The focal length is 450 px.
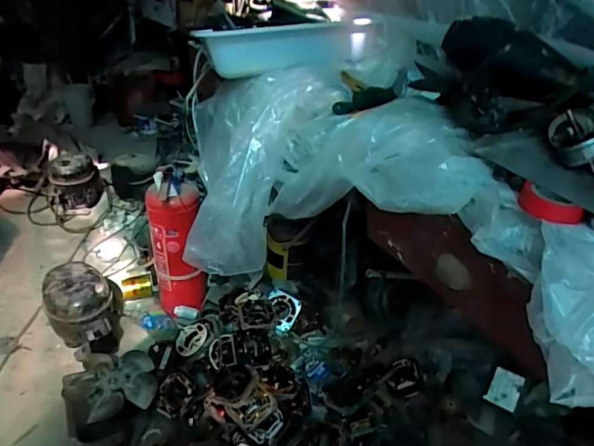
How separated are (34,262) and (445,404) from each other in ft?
4.048

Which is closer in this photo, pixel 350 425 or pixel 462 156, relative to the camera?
pixel 462 156

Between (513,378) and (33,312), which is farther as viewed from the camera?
(33,312)

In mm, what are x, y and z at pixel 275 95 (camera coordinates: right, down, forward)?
(-33, -194, 682)

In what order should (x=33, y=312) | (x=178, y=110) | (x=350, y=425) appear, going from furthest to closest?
1. (x=178, y=110)
2. (x=33, y=312)
3. (x=350, y=425)

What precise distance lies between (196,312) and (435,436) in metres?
0.640

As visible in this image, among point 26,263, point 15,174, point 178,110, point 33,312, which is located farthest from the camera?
point 178,110

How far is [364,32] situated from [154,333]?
33.15 inches

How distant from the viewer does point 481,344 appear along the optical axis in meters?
1.042

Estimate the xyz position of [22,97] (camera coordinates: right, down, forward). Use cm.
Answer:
(-122.2, -55.7, 199.2)

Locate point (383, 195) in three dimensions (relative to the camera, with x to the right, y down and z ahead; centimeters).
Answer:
(9.6, -3.1, 49.8)

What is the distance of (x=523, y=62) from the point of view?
0.581 metres

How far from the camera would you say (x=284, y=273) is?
4.244 ft

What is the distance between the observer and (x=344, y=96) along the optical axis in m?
0.639

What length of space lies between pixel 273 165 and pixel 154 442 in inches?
24.72

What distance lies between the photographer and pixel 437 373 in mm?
1075

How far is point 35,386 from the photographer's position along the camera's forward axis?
1.002 metres

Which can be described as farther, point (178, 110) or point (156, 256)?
point (178, 110)

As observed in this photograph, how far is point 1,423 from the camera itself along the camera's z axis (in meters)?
0.926

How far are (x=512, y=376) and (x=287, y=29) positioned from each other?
0.867 meters

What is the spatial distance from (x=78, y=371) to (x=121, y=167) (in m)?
0.732

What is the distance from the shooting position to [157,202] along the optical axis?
102.1cm

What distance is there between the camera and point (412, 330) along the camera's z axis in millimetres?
1159
